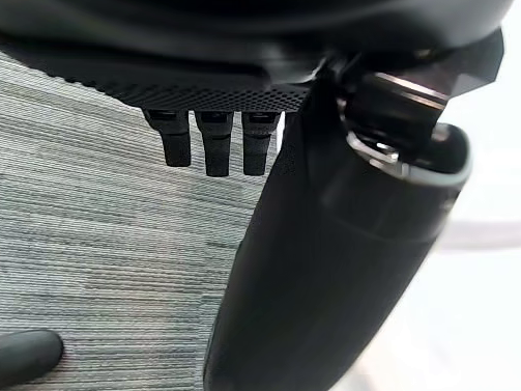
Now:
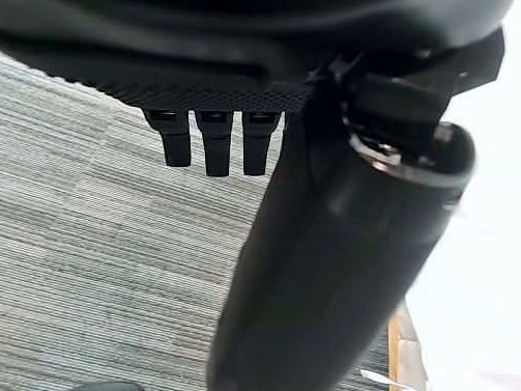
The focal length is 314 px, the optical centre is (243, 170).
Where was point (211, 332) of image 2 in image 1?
[127, 271]
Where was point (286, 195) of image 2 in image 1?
on the gripper
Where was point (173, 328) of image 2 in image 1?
[83, 272]
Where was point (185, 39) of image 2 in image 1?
on the gripper
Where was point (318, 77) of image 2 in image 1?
on the gripper
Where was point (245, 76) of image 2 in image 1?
on the gripper
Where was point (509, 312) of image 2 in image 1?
hidden
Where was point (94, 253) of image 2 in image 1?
out of view
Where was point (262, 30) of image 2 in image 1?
on the gripper
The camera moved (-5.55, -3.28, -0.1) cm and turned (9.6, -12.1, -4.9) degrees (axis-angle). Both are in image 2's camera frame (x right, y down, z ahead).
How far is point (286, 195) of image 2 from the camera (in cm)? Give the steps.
Match in image 1: it moves with the camera, so can't triangulate
Estimated depth: about 7.0 cm
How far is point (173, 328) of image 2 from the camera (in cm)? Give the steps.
Match in image 1: (83, 272)
Lens distortion: small
Without the rotation = (83, 272) rotated by (-9.6, 12.1, 4.9) degrees = (142, 311)
Parallax in x = 142 - 173 = -31 px
Pixels from centre = 142 - 243 = -101 px
Depth = (focal length * move right - pixels from centre * move ahead) / parallax = (314 * (-5.55) - (-101) * (-0.1)) / (-31) = (-1742.7 - 10.1) / (-31) = -1752.8 / (-31) = 56.5 cm
